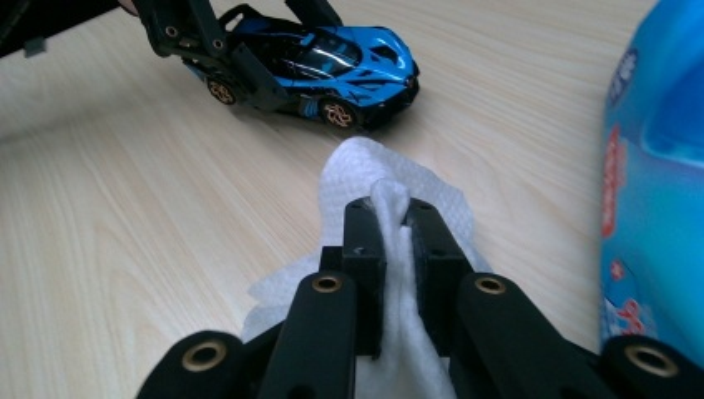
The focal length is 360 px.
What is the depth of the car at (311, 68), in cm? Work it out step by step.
Real size ≈ 14.0 cm
Opposite edges: (152, 42), (419, 87)
Size in pixels = √((419 - 152)² + (87 - 42)²) = 271 px
Depth = focal length · real size / size in pixels = 360 · 14.0 / 271 = 18.6 cm
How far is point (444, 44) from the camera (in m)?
0.281
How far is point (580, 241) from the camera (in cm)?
16.2
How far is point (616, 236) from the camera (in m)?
0.133
